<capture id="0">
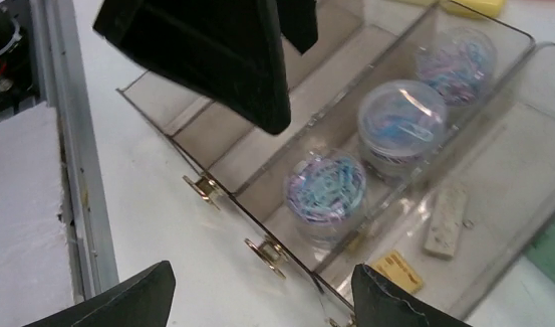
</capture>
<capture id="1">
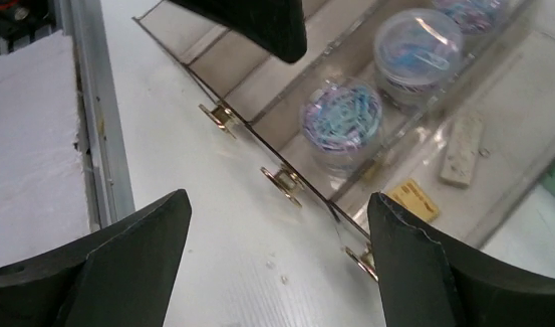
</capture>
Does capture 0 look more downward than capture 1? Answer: no
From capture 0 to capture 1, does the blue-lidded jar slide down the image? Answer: no
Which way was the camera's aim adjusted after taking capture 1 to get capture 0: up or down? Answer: up
